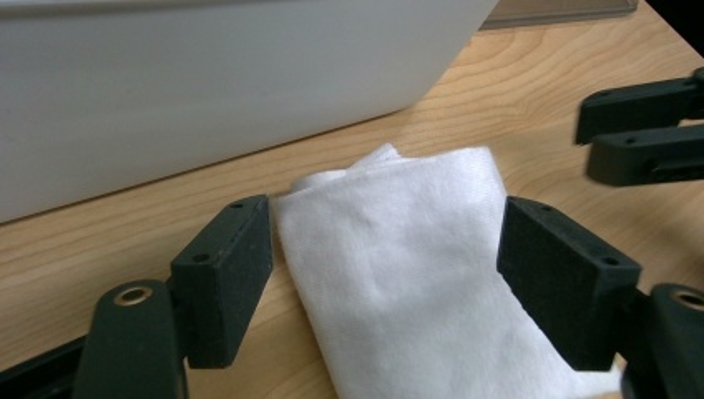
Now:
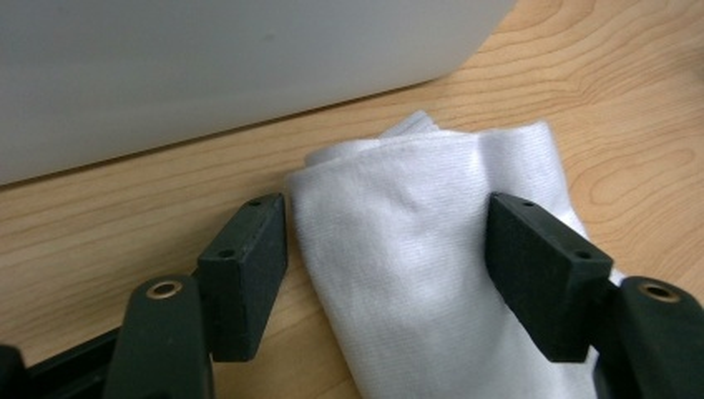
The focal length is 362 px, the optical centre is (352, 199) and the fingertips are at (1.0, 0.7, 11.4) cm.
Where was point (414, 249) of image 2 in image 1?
[369, 258]
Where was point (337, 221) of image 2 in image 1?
[312, 237]
